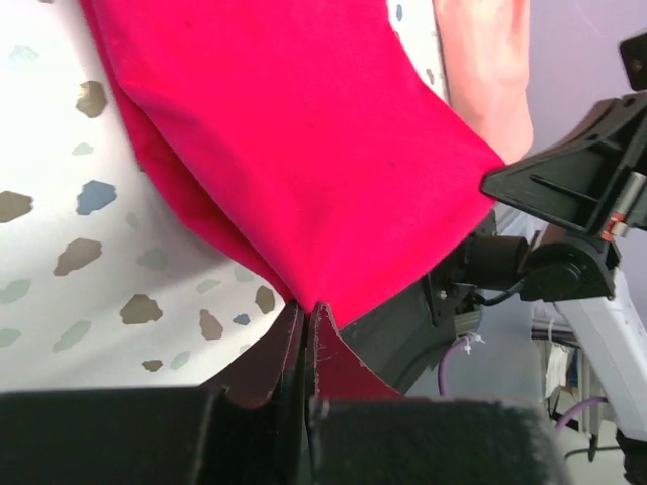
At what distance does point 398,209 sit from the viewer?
0.705 ft

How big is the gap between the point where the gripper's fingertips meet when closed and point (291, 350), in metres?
0.052

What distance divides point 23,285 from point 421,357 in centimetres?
33.5

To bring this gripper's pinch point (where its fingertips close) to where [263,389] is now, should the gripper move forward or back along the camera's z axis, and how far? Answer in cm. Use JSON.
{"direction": "back", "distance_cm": 7.6}

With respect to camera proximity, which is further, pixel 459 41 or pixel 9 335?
pixel 459 41

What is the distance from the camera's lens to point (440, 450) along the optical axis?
0.031 metres

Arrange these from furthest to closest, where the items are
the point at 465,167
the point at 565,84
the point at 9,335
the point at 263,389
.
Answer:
the point at 565,84
the point at 465,167
the point at 9,335
the point at 263,389

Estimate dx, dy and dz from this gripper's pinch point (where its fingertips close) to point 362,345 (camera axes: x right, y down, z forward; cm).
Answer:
(3.5, 5.7, 17.4)

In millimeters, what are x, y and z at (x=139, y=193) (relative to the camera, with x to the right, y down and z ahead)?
(-90, -25, 185)

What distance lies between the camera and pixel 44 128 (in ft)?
0.511

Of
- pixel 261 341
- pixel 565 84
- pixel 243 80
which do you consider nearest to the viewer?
pixel 261 341

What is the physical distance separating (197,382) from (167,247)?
0.076 metres

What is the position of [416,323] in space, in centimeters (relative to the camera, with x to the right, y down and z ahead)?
(8.4, 7.7, 38.6)

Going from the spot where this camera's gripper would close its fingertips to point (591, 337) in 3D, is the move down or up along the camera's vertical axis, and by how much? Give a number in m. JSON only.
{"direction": "down", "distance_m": 0.068}

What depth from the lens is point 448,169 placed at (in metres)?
0.263

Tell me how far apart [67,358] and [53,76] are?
0.382 feet

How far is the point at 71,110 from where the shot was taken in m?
0.162

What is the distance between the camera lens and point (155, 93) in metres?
0.170

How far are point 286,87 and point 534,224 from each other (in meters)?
0.611

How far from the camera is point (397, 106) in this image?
27.9 centimetres

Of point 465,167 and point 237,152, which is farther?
point 465,167

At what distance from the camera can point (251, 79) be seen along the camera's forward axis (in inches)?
8.52

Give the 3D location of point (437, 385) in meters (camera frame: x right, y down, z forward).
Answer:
(0.116, 0.152, 0.426)

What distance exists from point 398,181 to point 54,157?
0.168 metres

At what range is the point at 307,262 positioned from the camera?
6.07 inches

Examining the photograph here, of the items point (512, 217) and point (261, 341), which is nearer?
point (261, 341)

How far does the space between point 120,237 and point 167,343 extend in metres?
0.058
